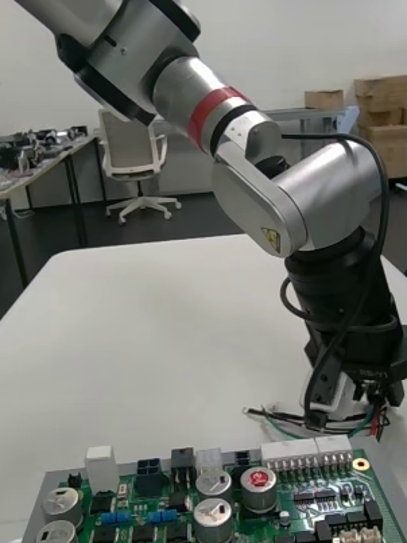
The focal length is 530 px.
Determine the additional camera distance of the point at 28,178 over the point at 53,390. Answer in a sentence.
How much farther the point at 28,178 is than the point at 53,390 from the camera: 1.96 m.

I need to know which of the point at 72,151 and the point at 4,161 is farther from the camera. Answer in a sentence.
For the point at 72,151 versus the point at 4,161, the deeper object is the point at 72,151.

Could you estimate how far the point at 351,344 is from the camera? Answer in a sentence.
In this image, the depth of the point at 351,344 is roughly 0.51 m.

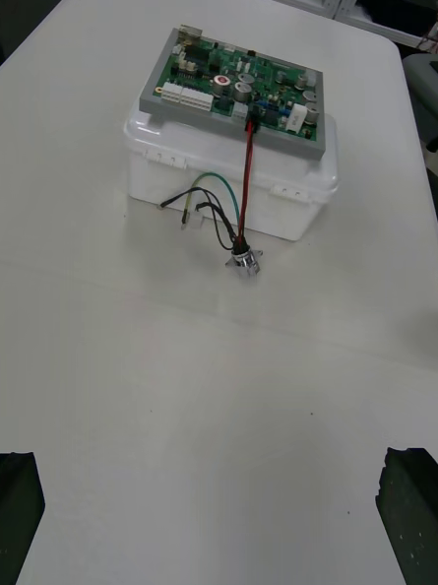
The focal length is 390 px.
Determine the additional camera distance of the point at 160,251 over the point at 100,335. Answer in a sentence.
How much farther the point at 160,251 is than the point at 100,335 from the camera: 0.07 m.

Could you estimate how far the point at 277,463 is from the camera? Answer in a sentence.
In this image, the depth of the point at 277,463 is roughly 0.37 m.

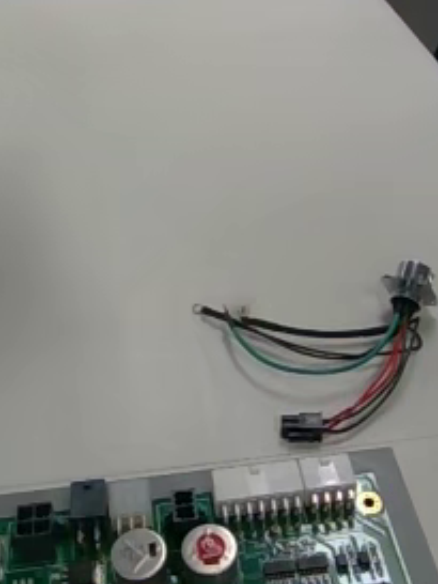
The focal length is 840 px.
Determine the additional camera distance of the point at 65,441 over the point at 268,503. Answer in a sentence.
How much farther the point at 65,441 is than the point at 268,503 from the camera: 0.22 m.

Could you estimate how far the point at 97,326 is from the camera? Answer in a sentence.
In this image, the depth of the point at 97,326 is roughly 0.60 m.

